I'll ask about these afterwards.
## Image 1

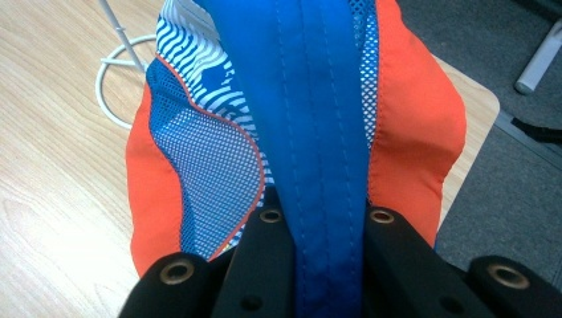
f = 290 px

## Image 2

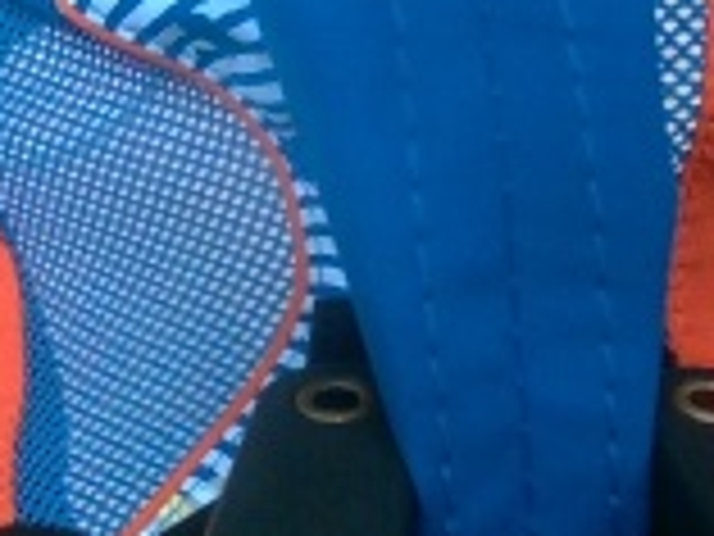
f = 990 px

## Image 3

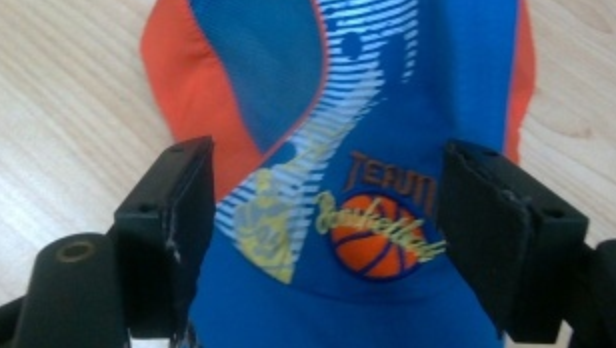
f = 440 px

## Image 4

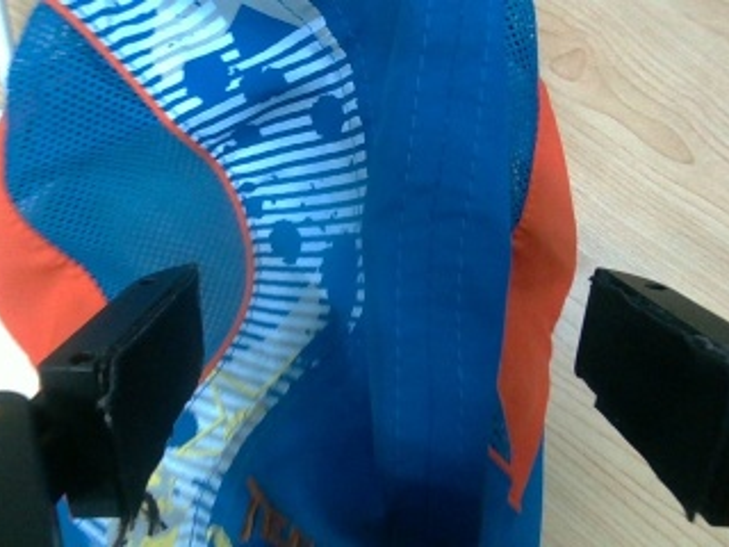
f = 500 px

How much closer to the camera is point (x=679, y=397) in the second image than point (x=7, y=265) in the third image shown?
10.1 cm
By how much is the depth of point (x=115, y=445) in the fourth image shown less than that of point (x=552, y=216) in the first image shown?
94.1 cm
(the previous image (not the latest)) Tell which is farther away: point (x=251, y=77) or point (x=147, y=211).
point (x=251, y=77)
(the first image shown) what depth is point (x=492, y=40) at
126.7 cm
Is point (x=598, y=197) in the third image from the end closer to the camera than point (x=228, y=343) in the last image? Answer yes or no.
yes
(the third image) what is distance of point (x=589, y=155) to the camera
22.9 cm
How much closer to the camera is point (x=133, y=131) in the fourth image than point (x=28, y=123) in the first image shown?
17.8 cm
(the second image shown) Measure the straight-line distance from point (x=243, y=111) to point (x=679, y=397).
5.8 cm
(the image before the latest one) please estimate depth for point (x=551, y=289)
7.4 cm
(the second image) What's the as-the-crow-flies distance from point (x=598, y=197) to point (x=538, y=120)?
0.7 cm
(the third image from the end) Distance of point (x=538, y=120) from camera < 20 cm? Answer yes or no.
yes
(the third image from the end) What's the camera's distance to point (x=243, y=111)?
11.3 cm
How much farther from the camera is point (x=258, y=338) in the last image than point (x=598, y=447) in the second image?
5.8 cm
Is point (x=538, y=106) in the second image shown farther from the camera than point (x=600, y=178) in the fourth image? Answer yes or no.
no
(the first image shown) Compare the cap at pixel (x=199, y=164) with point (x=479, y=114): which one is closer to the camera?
the cap at pixel (x=199, y=164)
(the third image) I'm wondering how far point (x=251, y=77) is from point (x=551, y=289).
13.9 cm
